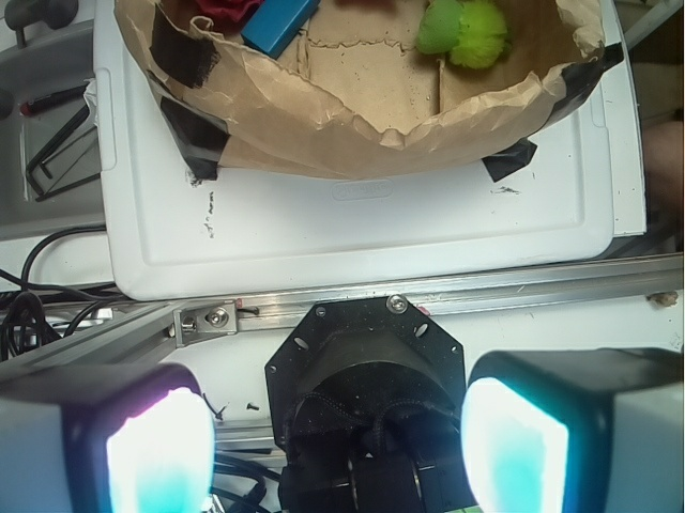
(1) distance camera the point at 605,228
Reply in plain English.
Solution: Along the camera's viewing axis, the point at 605,228 is 29.1 cm out.
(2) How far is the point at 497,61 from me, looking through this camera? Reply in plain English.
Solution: The z-distance from the camera to the point at 497,61 is 26.2 cm.
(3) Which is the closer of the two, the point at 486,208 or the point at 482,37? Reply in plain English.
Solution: In the depth comparison of the point at 486,208 and the point at 482,37, the closer one is the point at 482,37.
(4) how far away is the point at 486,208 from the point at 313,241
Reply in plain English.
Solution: The point at 313,241 and the point at 486,208 sit about 14.7 cm from each other.
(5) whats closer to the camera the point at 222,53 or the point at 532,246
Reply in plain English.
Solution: Between the point at 222,53 and the point at 532,246, the one closer to the camera is the point at 222,53.
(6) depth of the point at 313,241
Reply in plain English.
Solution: From where the picture was taken, the point at 313,241 is about 29.3 cm away.
